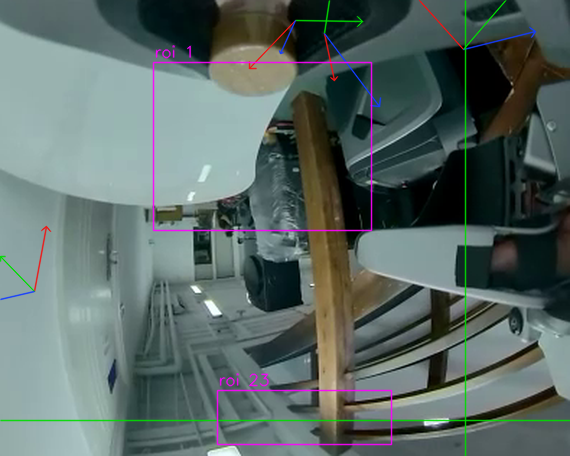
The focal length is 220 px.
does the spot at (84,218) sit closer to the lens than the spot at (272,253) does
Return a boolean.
True

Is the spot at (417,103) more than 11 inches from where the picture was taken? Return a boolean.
True

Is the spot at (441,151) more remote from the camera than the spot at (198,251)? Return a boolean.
False

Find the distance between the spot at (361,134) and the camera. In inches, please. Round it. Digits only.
29

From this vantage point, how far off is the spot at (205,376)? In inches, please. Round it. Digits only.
68

